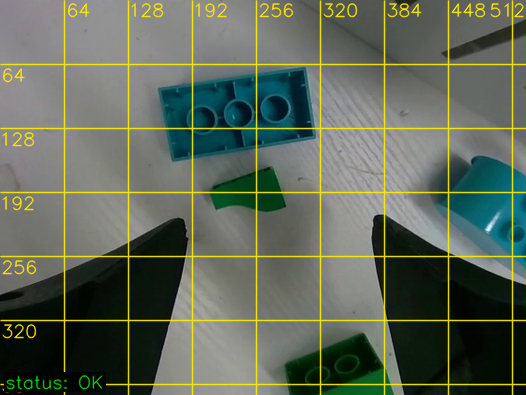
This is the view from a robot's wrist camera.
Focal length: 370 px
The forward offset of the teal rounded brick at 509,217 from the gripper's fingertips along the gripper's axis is 1.0 cm.
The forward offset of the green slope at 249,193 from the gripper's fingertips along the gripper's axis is 2.3 cm.
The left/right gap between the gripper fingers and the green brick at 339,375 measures 2.9 cm right.
